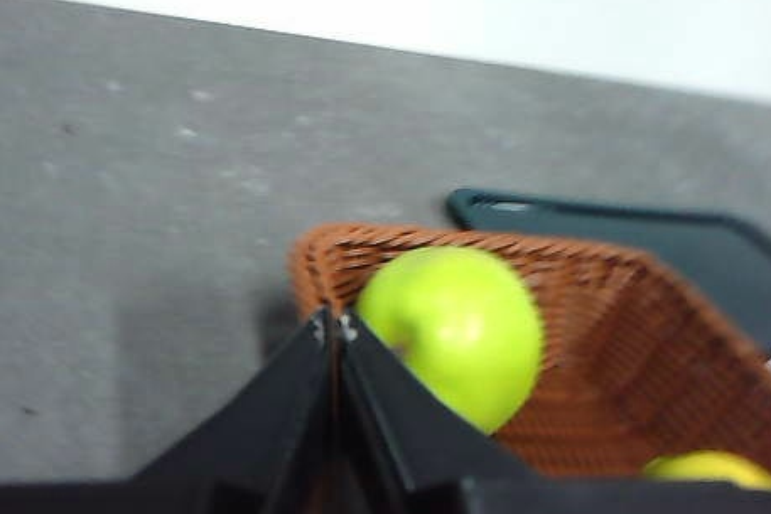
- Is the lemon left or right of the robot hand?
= right
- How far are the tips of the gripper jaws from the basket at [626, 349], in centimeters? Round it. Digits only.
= 28
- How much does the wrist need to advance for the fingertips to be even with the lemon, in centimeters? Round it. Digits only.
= 9
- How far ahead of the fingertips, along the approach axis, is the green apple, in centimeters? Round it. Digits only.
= 12
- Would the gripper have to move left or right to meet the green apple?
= right
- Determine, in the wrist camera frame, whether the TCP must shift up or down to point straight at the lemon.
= down
